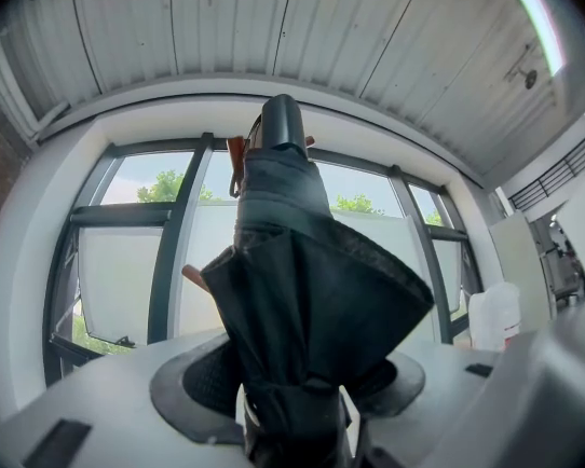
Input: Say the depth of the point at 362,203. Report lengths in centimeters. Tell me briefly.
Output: The depth of the point at 362,203 is 115.6 cm.
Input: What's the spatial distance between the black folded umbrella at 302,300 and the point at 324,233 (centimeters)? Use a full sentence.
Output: In the real scene, the black folded umbrella at 302,300 and the point at 324,233 are separated by 2.9 cm, point to point.
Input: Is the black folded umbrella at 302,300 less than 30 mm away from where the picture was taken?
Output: no
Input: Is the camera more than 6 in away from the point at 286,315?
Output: no
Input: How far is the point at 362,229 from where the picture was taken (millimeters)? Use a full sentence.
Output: From where the picture was taken, the point at 362,229 is about 1013 mm away.
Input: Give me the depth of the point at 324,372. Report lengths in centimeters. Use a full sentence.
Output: Looking through the camera, the point at 324,372 is about 6.4 cm away.
